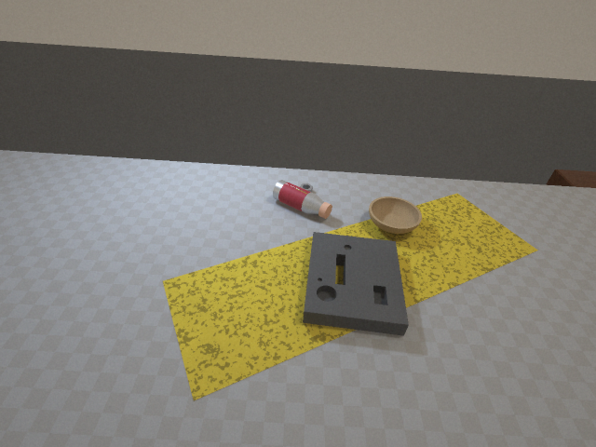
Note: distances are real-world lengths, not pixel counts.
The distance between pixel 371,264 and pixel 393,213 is 17.8 centimeters.
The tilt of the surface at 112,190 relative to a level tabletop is 0 deg.
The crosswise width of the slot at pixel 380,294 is 1.9 centimeters.
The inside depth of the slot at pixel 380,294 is 1.5 centimeters.
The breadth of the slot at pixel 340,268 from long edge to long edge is 1.5 centimeters.
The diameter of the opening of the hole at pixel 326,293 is 3.0 centimeters.
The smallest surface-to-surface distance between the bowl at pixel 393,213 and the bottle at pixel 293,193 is 7.1 centimeters.
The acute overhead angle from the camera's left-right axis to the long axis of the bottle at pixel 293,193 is 35 deg.
